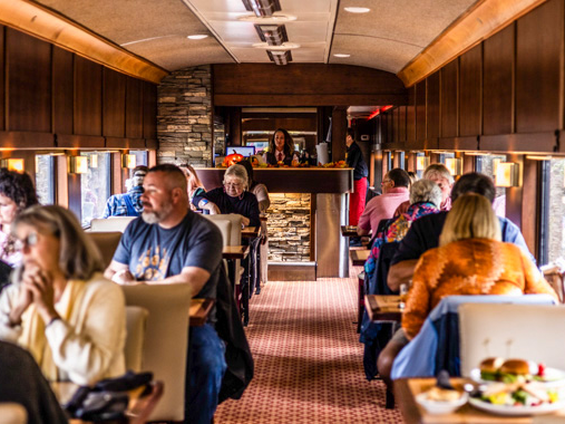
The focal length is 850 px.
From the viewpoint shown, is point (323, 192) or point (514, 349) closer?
point (514, 349)

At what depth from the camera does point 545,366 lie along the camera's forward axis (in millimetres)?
3422

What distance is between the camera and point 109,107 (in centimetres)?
980

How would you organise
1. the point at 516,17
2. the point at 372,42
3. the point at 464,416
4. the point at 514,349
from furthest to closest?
the point at 372,42, the point at 516,17, the point at 514,349, the point at 464,416

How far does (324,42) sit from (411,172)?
259 cm

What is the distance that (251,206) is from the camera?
8567mm

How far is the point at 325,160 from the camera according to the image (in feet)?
45.3

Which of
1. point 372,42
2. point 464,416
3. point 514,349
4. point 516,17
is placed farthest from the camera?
point 372,42

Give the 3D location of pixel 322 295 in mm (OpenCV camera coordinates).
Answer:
(471, 974, 9956)

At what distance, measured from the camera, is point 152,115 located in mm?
12413

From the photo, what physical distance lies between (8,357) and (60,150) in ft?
19.9

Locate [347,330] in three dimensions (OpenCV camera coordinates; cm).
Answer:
(61, 112, 798)

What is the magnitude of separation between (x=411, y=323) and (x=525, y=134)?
223 centimetres

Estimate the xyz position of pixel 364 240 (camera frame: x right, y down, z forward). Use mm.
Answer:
(821, 283, 8444)

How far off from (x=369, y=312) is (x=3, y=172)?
221 centimetres

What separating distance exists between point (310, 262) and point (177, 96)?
3442 mm

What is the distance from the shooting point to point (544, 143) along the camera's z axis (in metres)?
5.25

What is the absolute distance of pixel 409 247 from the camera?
4836 mm

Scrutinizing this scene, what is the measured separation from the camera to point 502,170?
628 centimetres

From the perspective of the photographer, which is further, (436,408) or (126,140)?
(126,140)

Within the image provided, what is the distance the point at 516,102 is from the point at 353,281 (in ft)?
17.3

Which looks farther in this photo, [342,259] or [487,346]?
[342,259]

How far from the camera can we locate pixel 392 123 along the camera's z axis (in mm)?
14823
